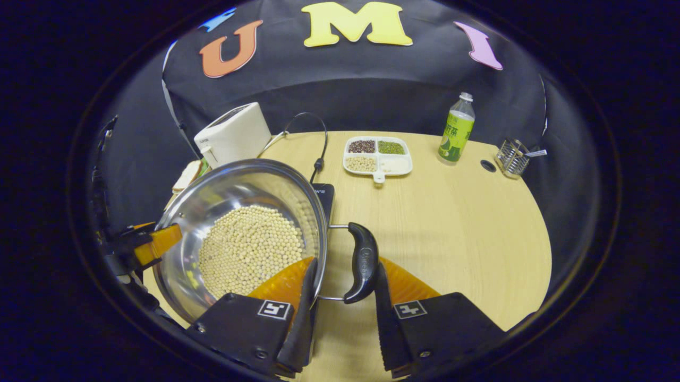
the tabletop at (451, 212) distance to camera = 28.3 centimeters
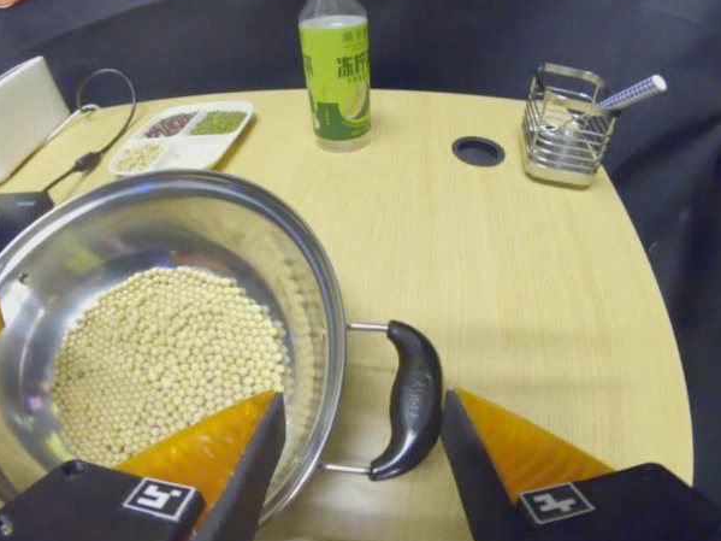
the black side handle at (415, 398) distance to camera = 15.1 centimeters
